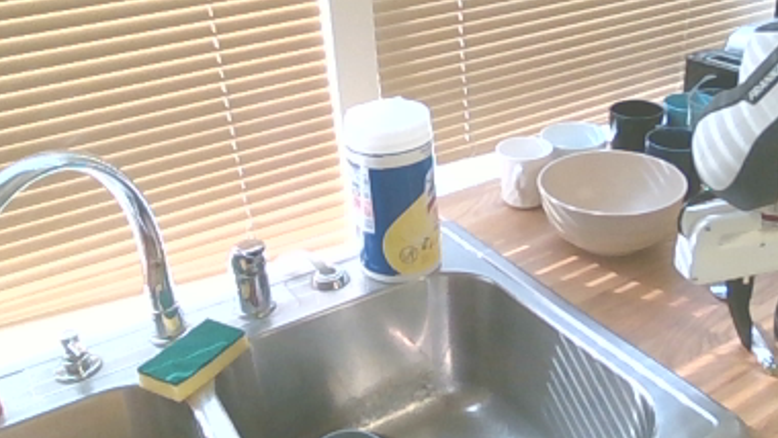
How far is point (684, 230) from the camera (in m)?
0.802
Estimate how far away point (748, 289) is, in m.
0.833
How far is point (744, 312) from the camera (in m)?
0.842
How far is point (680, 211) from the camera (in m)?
0.794
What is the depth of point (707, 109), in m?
0.678
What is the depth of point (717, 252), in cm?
80.1
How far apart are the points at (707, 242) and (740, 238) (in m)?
0.036
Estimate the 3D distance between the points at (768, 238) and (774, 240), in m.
0.007
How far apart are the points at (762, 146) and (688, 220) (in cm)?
19.6
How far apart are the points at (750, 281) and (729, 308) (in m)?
0.044
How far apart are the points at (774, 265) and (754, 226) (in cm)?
5.4
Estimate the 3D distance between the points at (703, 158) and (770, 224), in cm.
17.1
